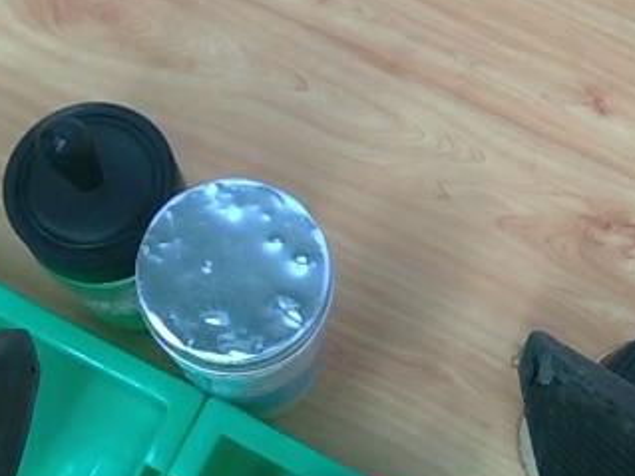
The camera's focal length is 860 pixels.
Q: Are the camera and pixel <313, 281> separated by more than 33 cm? True or false?
A: False.
Q: Estimate the camera's range to pixel <233, 415>.
A: 30.6 cm.
Q: Could you estimate how far pixel <353, 351> is from the camera?
A: 39.2 cm.
Q: Could you estimate how far pixel <500, 200> is from the camera?
A: 41.5 cm.
Q: Compared with pixel <170, 112>, is pixel <227, 423> closer to the camera? True or false?
A: True.
Q: What's the range from the camera to pixel <281, 182>?
A: 41.7 cm.
Q: Using depth, how far is pixel <170, 112> from pixel <313, 281>?
A: 20.7 cm.
Q: How much distance lies between pixel <353, 351> and pixel <500, 200>, point to point?
A: 10.3 cm.
